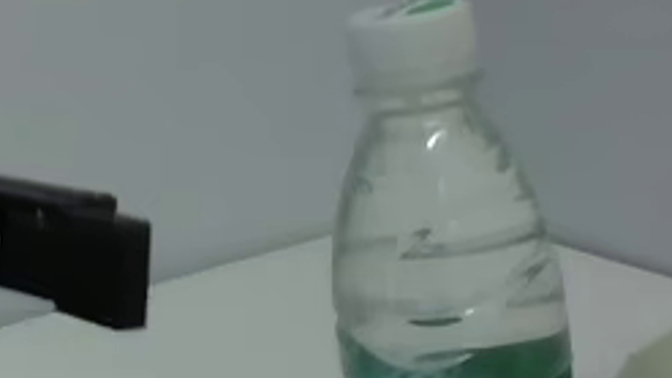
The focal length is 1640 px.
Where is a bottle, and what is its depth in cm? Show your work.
Location: (450, 300)
Opposite edges: (344, 360), (566, 334)
Size in pixels = sqrt((566 - 344)**2 + (360 - 334)**2) = 224 px
True size ~ 5.5 cm
Depth = focal length * true size / size in pixels = 1640 * 5.5 / 224 = 40.3 cm
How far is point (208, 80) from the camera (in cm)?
85.7
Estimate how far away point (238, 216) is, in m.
0.880
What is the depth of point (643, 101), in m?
0.718
